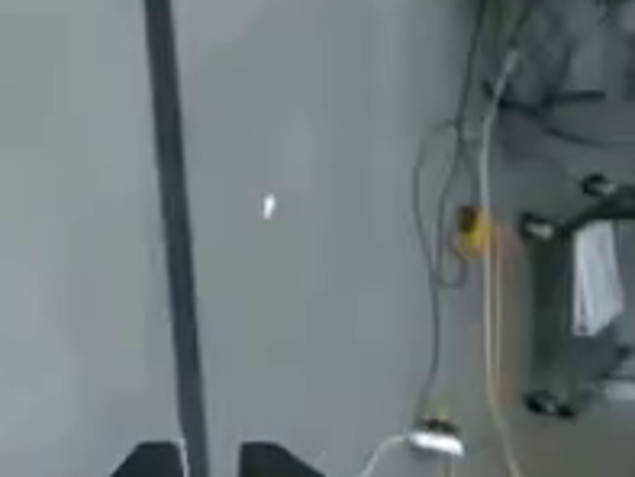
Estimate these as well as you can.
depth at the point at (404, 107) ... 2.19 metres
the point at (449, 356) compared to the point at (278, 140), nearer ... The point at (278, 140)
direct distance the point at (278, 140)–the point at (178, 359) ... 0.43 metres
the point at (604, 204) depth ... 3.21 metres
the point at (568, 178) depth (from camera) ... 3.10 metres
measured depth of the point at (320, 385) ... 1.91 metres
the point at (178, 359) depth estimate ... 1.54 metres
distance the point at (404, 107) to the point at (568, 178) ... 1.05 metres
